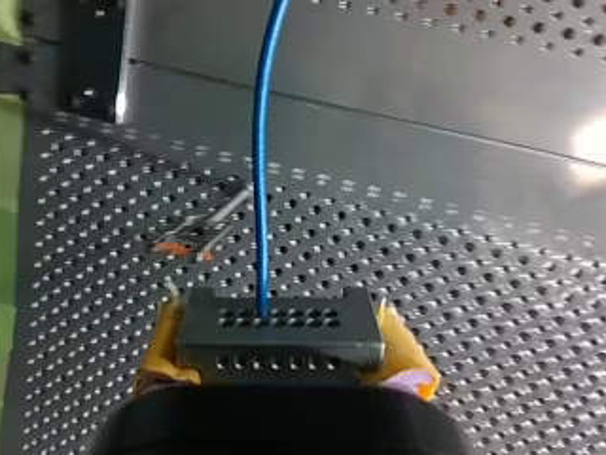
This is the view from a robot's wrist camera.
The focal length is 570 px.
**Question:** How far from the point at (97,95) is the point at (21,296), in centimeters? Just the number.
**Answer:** 20.3

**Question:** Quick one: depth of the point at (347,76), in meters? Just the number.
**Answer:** 0.425

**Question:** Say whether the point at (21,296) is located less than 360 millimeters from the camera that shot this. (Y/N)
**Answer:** N

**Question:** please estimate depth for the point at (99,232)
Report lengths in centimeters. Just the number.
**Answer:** 48.4

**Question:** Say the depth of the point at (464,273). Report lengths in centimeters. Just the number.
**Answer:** 45.3

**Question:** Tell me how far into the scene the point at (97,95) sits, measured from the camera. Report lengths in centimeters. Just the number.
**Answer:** 44.7

